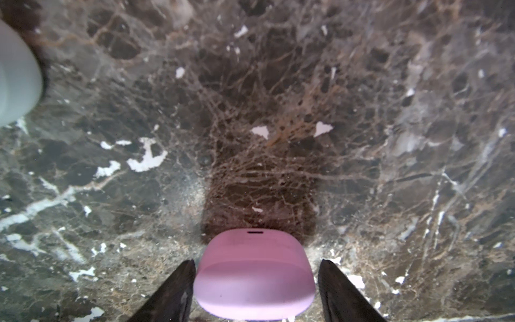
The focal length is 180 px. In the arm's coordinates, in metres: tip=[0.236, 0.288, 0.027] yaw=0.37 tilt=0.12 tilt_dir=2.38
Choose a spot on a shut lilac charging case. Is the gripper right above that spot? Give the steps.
Shut lilac charging case: at (255, 275)
Going straight down, the gripper lands at: (253, 270)
Gap right in the image ~ 0.002 m
Gap up in the image ~ 0.010 m (measured parallel to the ground, though from here the point appears below the landing spot)
Image right, in the arm's axes = (cos(yaw), sin(yaw)) = (cos(0.37), sin(0.37)) = (0.932, 0.362)
Image up, in the arm's axes = (-sin(yaw), cos(yaw)) = (-0.362, 0.932)
Move = gap right * image right + gap up * image up = 0.002 * (0.932, 0.362) + 0.010 * (-0.362, 0.932) = (-0.002, 0.010) m
New position = tip + move = (0.236, 0.288) + (-0.002, 0.010) = (0.234, 0.298) m
Distance to move = sqrt((-0.002)**2 + 0.010**2) = 0.010 m
Lined up (within 0.02 m)? 0.010 < 0.02, so yes
